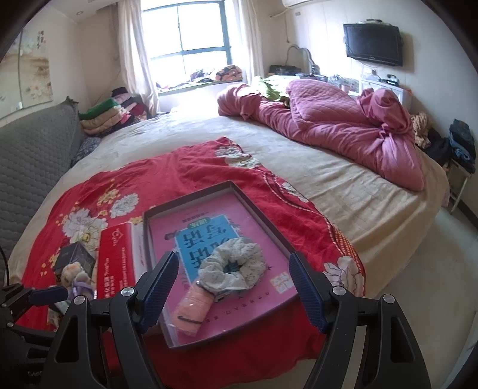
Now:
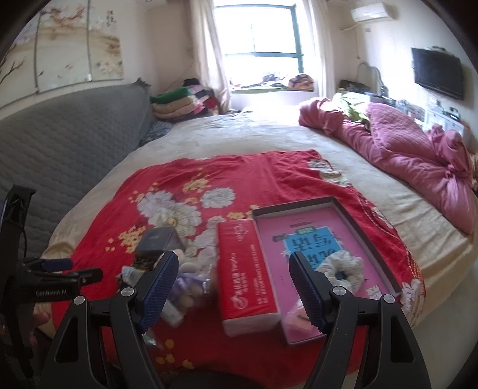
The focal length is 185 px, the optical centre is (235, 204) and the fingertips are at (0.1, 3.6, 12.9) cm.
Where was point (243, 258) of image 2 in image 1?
[114, 262]
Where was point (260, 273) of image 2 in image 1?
[125, 275]
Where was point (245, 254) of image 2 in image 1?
[116, 257]
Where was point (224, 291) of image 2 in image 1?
[97, 295]
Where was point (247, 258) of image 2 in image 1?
[117, 261]
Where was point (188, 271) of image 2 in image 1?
[82, 280]
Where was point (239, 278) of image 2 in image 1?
[109, 281]
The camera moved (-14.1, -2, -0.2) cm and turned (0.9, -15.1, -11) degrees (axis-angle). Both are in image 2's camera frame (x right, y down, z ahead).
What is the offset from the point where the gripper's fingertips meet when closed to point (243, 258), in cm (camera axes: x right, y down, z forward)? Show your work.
Match in image 1: (114, 262)
Lens distortion: too large to triangulate
Depth by eye: about 26.3 cm
Right of the camera: about 1.2 cm
Down from the camera: about 7.9 cm
Offset = (right, down, depth) - fingertips = (1.2, 7.9, 26.3) - (0.1, 3.6, 12.9) = (1.1, 4.3, 13.4) cm
Between the fingers? no
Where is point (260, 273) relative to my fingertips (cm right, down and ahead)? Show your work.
Match in image 1: (125, 275)
Lens distortion: too large to triangulate
Depth by eye: about 24.1 cm
Right of the camera: about 3.4 cm
Down from the camera: about 9.5 cm
Offset = (right, down, depth) - fingertips = (3.4, 9.5, 24.1) - (0.1, 3.6, 12.9) = (3.3, 5.9, 11.2) cm
Between the fingers? no
